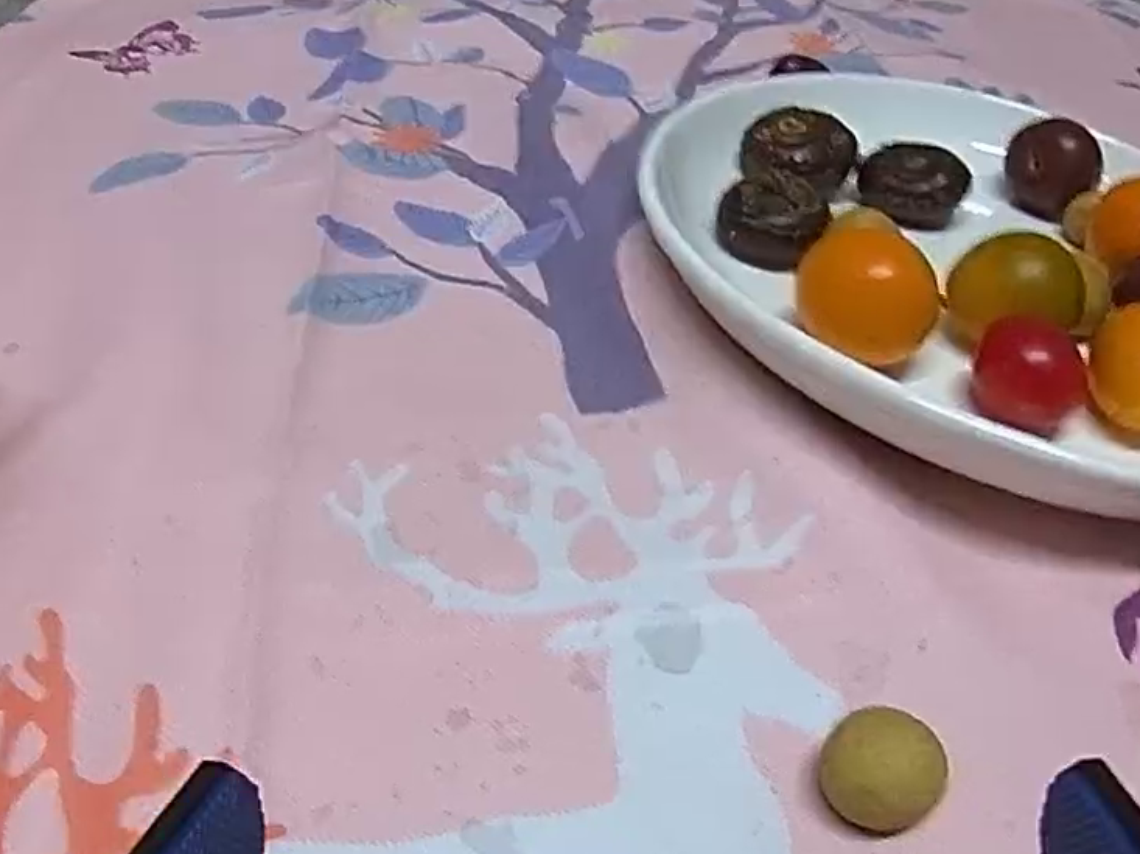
### To bring the plate near [1053, 481] over to the small yellow fruit near [882, 769], does the robot need to move it down or up in the image?
Down.

### is a 1 cm opening between the fingers wide enough for the small yellow fruit near [882, 769]?
No.

